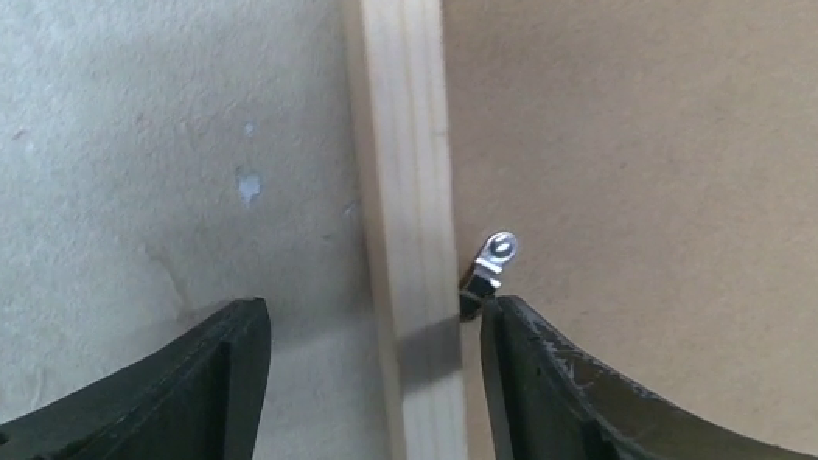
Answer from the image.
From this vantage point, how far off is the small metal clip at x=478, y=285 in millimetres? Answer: 157
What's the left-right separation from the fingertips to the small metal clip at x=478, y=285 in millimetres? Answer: right by 23
